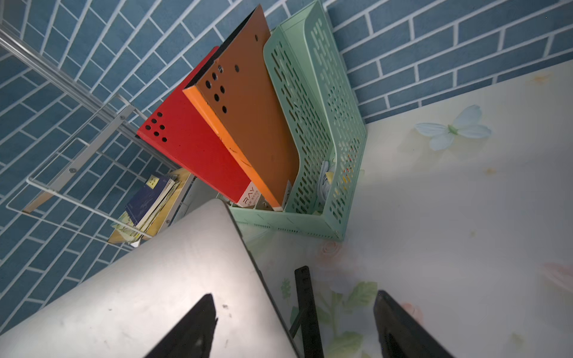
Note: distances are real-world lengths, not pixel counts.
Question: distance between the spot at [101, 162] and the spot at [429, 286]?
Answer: 37.1 inches

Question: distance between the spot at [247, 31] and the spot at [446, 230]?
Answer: 15.9 inches

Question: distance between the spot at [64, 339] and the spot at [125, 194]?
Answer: 27.4 inches

